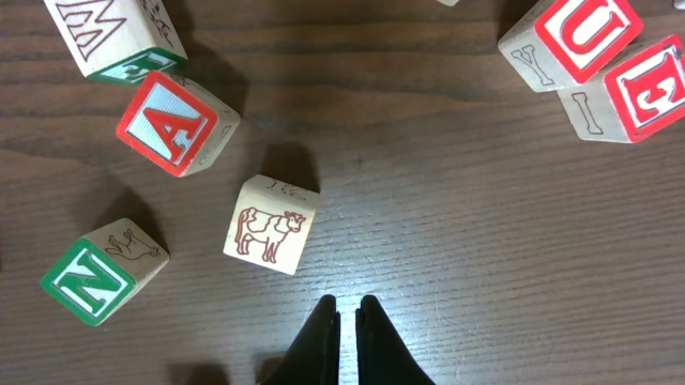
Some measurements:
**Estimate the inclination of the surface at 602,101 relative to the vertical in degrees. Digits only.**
1

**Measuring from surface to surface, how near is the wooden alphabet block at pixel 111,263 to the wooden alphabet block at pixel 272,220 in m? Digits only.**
0.04

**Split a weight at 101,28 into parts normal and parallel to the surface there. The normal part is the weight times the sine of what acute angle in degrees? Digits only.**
89

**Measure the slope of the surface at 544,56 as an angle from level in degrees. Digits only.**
89

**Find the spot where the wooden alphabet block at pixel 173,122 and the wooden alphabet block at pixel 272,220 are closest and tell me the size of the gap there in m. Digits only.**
0.02

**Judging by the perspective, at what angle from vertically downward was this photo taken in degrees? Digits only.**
11

